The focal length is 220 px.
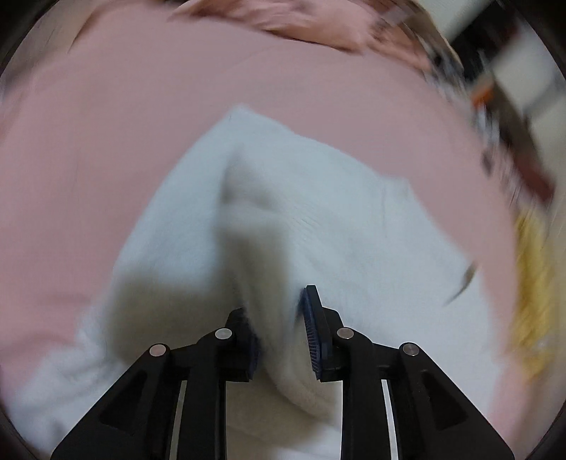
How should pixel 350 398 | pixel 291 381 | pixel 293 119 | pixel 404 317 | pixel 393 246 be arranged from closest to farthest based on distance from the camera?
pixel 350 398 → pixel 291 381 → pixel 404 317 → pixel 393 246 → pixel 293 119

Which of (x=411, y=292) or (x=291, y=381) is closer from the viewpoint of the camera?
(x=291, y=381)

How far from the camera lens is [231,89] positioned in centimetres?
18.3

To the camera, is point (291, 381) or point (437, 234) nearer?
point (291, 381)

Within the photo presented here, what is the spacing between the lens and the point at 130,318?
9.3 cm

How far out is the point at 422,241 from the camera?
18.8cm

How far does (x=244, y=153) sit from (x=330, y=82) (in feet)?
0.754

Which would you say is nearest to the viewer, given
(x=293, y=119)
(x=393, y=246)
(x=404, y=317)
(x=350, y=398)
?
(x=350, y=398)

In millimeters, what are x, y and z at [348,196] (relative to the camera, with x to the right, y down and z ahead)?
(53, -32, 164)

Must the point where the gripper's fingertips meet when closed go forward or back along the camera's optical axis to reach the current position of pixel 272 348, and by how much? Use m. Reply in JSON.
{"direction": "back", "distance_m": 0.023}

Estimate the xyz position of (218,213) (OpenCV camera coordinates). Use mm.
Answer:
(-40, -15, 131)

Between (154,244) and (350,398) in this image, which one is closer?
(350,398)

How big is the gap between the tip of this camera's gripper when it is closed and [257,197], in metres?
0.066

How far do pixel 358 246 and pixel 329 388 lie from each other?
0.326ft

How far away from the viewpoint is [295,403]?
0.338 ft

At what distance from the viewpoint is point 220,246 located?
0.407 feet

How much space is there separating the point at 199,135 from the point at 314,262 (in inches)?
5.03

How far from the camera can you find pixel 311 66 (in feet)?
0.889

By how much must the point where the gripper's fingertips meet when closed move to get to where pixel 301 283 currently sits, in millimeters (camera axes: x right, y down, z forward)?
(10, -10, -5)

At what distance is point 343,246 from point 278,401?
4.30 inches

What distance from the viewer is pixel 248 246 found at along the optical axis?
0.125 m

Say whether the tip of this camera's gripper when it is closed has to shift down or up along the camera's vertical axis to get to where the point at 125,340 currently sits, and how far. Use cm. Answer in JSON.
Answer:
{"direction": "down", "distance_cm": 2.1}

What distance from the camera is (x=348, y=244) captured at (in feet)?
0.485

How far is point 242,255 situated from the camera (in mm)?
123

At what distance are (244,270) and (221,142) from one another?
0.100 m

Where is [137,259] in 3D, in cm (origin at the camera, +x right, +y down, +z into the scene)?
(-8.3, 1.3, 10.5)

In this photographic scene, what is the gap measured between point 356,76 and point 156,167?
1.324ft
